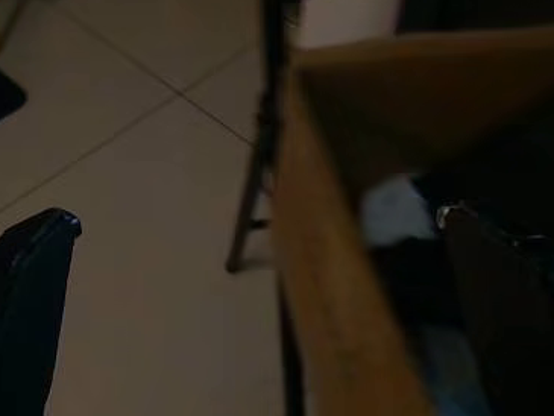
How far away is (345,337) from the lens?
0.339 meters

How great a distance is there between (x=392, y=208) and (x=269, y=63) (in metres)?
0.153

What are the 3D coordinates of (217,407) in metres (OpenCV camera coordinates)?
(-0.079, 0.263, 0.847)

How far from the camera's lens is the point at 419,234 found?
0.479m

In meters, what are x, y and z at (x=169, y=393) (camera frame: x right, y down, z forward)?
(-0.144, 0.247, 0.846)

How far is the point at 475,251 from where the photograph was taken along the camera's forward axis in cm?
10.2

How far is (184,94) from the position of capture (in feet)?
3.807

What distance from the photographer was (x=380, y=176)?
0.512 meters

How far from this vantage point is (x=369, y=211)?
50.5 centimetres

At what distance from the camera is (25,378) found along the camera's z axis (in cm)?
8.1

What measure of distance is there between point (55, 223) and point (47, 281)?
11mm

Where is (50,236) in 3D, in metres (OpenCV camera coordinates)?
(-0.035, 0.004, 0.093)

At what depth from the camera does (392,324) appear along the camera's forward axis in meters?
0.292

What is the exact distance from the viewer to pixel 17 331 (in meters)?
0.079
